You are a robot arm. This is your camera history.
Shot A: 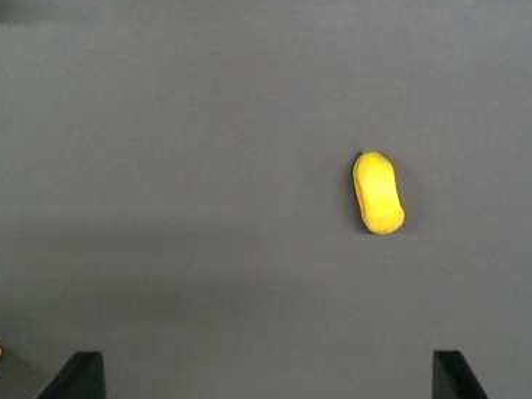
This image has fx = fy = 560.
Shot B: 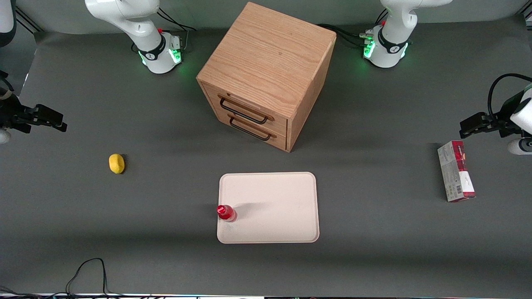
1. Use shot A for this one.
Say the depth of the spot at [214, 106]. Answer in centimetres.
58.9
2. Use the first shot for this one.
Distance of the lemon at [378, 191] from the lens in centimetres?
55.9
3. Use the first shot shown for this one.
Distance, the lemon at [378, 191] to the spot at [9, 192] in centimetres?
39.5
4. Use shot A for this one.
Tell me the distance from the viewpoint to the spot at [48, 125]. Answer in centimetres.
59.9
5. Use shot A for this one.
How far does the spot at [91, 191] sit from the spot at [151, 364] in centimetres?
21.1
